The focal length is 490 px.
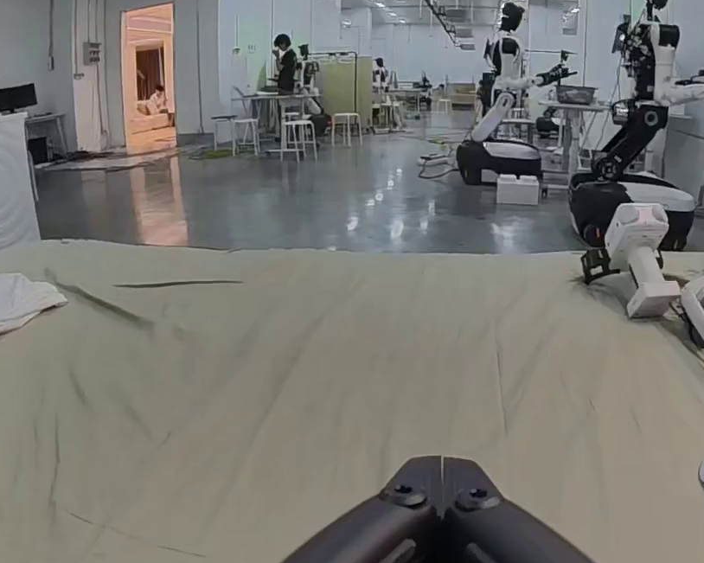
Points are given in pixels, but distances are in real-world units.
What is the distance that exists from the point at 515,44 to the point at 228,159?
141.68 inches

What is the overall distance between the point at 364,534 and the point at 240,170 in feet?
17.217

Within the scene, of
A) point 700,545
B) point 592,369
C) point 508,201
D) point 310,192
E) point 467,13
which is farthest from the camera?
point 467,13

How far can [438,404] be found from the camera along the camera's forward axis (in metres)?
0.546

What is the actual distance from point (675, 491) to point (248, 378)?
0.502m

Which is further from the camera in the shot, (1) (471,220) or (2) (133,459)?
(1) (471,220)

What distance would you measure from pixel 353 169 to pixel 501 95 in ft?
5.400

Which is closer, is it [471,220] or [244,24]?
[471,220]

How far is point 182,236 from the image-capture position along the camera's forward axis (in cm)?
311.1

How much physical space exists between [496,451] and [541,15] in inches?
289.85

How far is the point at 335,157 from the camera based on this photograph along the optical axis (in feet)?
17.412

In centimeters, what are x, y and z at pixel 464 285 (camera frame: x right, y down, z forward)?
(19.8, 0.9, 85.7)

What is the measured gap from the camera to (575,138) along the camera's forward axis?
3714 millimetres

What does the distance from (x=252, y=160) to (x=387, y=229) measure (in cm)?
312.7

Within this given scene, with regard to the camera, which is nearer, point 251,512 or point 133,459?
point 251,512

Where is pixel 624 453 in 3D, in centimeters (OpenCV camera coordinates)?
(26.9, 18.2, 42.8)

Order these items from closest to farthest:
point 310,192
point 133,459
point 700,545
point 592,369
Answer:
point 700,545, point 133,459, point 592,369, point 310,192

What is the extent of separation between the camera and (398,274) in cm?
91.9

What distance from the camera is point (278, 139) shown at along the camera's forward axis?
600.6 cm

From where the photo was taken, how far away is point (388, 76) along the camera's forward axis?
21.452ft

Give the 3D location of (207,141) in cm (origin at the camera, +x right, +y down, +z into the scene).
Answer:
(-218.6, -200.4, 692.2)

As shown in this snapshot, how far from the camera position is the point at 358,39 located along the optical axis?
22.202ft

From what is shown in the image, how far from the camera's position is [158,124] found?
715.9 centimetres
